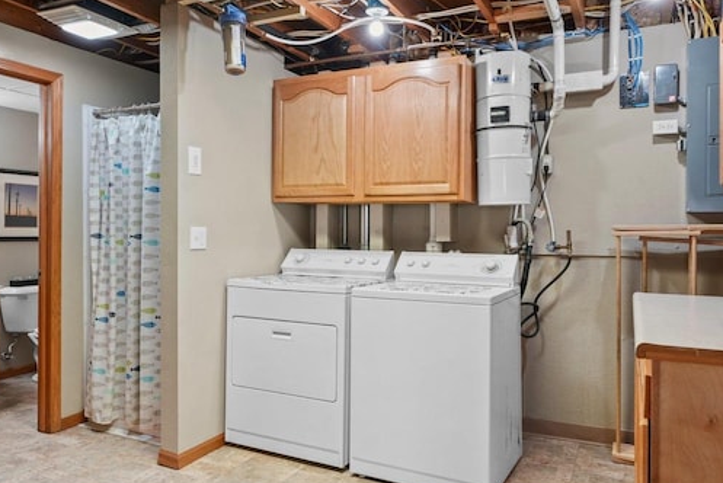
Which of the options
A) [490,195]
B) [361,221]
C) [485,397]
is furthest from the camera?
[361,221]

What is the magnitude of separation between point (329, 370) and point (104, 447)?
1.35 meters

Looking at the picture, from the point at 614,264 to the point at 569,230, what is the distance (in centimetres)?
29

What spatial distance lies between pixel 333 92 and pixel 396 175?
0.62 metres

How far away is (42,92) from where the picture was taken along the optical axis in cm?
315

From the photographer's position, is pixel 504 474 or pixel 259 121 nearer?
pixel 504 474

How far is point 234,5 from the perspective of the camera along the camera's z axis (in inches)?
102

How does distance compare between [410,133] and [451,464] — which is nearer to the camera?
[451,464]

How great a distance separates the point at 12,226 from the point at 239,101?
113 inches

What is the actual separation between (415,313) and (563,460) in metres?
1.15

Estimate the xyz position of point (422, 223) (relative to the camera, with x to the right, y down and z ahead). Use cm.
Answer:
(38, -11, 338)

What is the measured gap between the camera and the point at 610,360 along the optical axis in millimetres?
2975

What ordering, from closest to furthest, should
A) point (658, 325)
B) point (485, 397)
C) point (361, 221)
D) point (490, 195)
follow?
point (658, 325) → point (485, 397) → point (490, 195) → point (361, 221)

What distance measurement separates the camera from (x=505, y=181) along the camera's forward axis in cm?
281

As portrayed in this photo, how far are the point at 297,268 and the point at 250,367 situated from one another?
68cm

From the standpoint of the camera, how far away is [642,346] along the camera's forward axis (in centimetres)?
123

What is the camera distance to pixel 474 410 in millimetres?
2333

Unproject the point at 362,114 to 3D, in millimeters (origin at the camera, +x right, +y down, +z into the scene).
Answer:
(8, -713, 3041)

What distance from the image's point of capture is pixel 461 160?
2821 mm

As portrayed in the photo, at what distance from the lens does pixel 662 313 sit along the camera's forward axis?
1760mm

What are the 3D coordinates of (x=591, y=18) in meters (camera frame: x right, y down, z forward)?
(1.25, -1.21, 2.96)

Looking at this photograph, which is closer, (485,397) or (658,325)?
(658,325)

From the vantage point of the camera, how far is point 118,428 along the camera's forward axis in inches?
125
